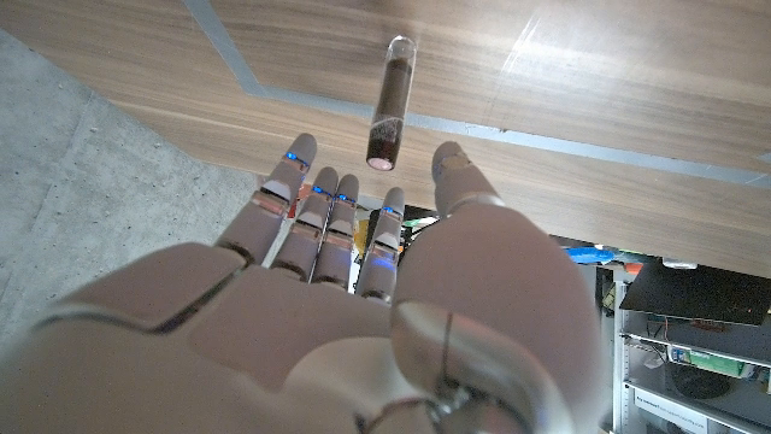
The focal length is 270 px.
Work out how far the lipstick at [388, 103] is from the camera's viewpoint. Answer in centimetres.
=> 15 cm from the camera.
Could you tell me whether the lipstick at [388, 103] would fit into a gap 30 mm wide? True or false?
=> True.
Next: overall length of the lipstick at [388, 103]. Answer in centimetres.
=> That's around 8 cm.
